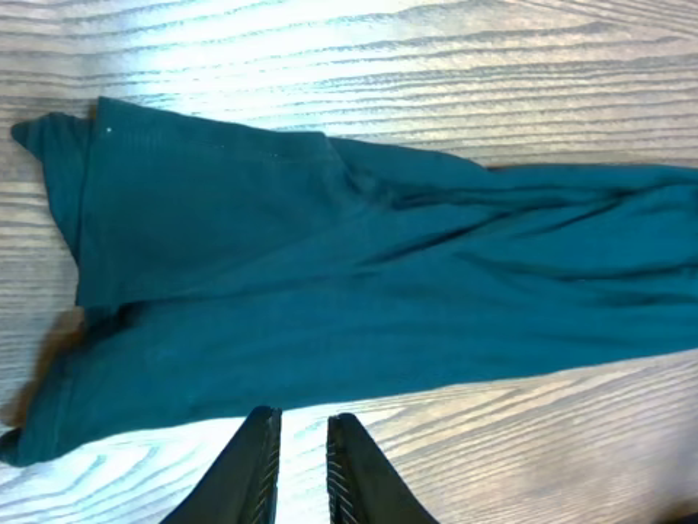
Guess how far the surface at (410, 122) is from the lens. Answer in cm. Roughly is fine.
Around 30 cm.
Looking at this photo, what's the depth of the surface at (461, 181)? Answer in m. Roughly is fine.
It's about 0.31 m away.
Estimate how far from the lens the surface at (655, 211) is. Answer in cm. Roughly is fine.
Looks like 40 cm.
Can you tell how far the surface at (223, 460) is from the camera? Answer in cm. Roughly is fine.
The depth is 7 cm.
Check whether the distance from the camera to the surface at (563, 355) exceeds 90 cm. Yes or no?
no
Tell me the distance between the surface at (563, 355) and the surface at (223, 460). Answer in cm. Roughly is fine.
It's about 39 cm.
